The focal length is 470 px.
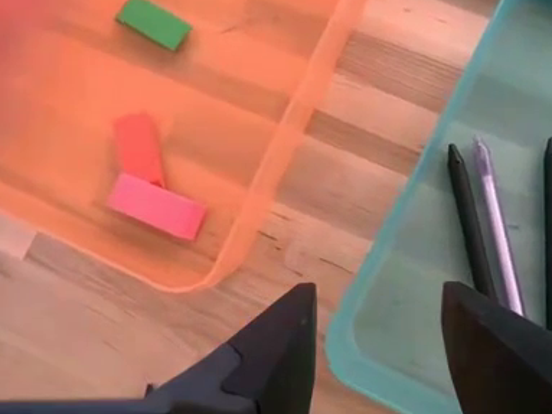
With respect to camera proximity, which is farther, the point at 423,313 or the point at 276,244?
the point at 276,244

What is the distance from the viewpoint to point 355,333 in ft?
0.842

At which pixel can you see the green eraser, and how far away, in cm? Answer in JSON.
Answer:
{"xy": [154, 23], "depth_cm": 30.5}

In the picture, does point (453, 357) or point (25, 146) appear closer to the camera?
point (453, 357)

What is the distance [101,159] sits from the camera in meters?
0.299

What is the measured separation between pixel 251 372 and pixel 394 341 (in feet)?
0.680

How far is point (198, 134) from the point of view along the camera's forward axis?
11.57 inches

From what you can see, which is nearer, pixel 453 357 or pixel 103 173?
pixel 453 357

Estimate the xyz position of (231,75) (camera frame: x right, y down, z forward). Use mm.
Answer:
(-26, -81, 299)

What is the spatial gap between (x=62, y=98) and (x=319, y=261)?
18.9 cm

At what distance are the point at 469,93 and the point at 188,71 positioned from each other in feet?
0.573

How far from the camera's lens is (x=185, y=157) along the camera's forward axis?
292 millimetres

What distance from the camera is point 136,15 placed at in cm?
30.8

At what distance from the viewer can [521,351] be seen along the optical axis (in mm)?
66

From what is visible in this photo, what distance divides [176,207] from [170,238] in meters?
0.021

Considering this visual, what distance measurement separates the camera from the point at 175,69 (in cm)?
30.5

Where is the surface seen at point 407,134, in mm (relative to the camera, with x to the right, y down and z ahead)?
(80, -44, 276)

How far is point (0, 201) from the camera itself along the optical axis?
0.302 m
